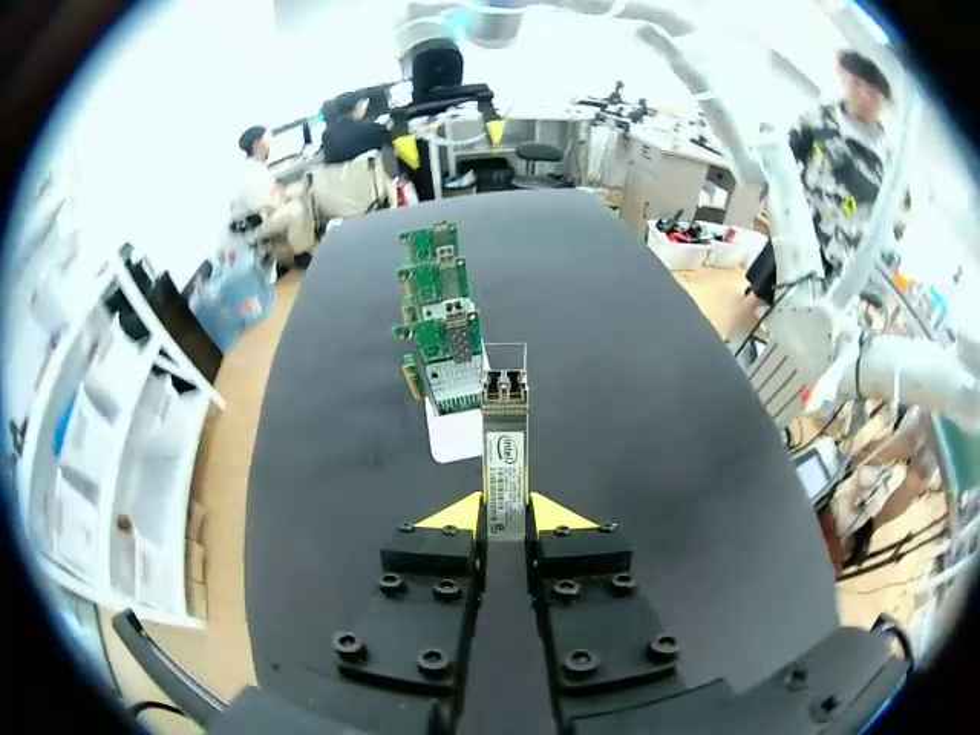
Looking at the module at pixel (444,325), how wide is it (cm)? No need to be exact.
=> ~6 cm
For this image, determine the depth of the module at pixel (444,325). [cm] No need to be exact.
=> ~23 cm
